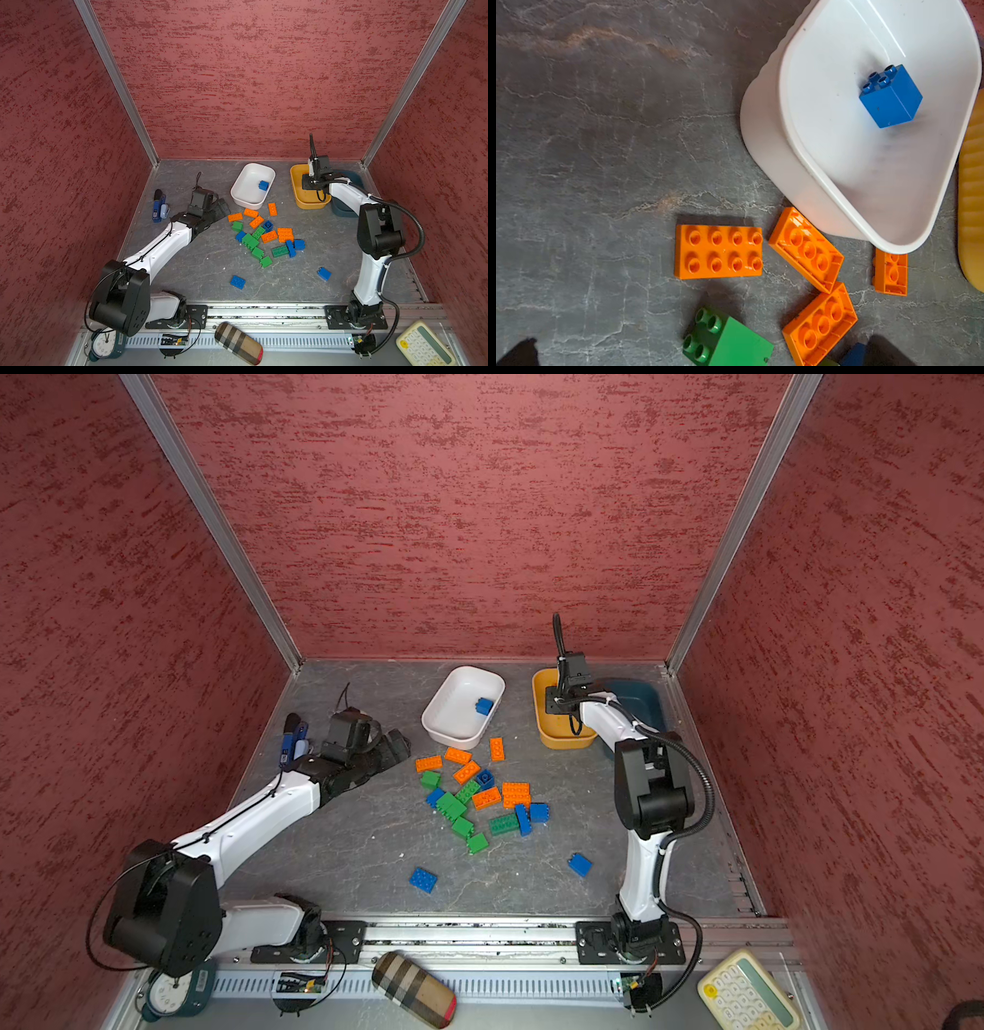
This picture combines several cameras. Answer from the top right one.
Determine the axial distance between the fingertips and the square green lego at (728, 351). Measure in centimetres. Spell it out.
seven centimetres
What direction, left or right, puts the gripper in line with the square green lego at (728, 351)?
right
